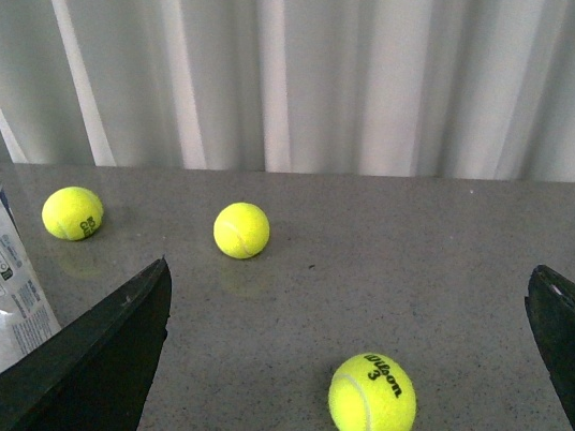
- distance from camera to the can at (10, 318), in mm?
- Roughly 286 millimeters
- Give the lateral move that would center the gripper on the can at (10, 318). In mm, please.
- Left: 209 millimeters
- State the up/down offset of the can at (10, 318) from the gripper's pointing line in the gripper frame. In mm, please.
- Down: 155 millimeters
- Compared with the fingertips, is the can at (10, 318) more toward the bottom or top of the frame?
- Bottom
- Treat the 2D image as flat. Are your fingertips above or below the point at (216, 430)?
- Above
